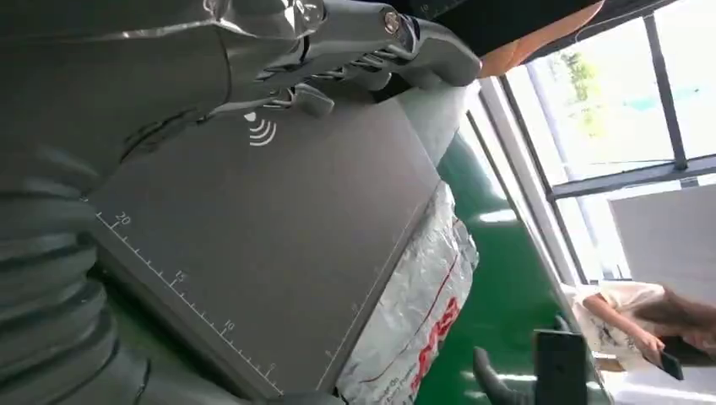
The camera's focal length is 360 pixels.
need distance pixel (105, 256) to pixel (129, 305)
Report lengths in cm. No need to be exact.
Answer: Close to 3 cm.
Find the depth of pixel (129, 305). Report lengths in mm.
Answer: That's 194 mm.
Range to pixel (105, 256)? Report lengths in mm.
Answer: Close to 181 mm.
